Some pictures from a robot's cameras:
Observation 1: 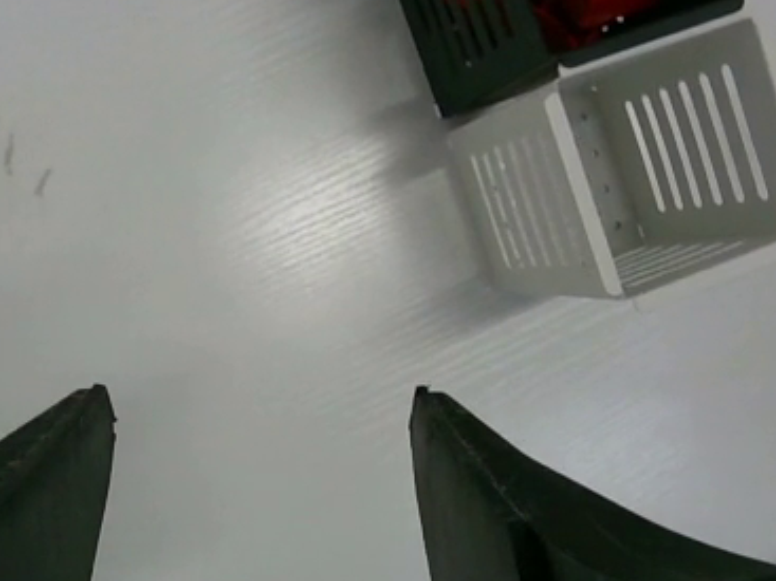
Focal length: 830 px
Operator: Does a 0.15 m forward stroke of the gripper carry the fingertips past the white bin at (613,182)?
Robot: No.
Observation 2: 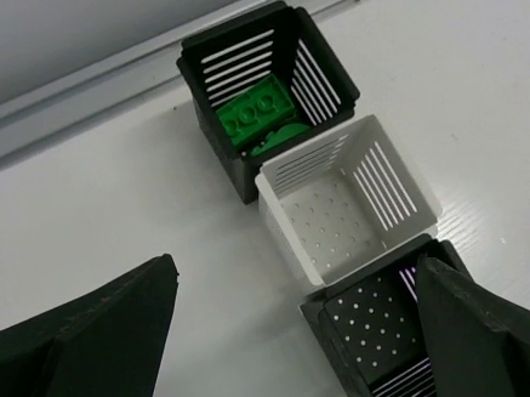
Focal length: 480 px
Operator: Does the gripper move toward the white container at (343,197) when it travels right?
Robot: Yes.
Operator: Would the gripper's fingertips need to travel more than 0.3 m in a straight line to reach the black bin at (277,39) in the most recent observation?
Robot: No.
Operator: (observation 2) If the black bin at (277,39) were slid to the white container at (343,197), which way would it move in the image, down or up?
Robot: Down.
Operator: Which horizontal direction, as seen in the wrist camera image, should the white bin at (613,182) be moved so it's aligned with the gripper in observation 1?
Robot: Left.
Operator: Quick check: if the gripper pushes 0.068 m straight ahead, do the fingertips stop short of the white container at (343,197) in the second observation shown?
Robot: Yes.
